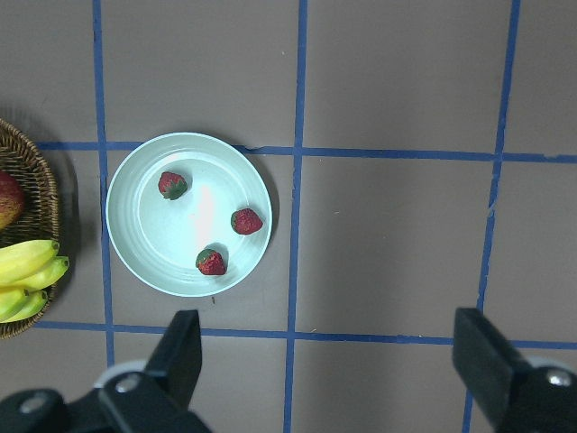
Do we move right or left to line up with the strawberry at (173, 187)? left
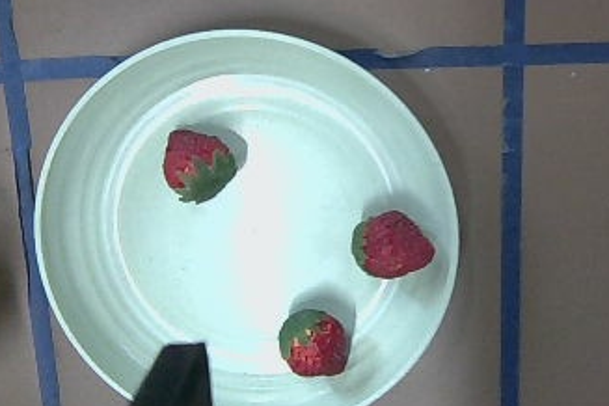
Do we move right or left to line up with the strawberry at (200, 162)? left
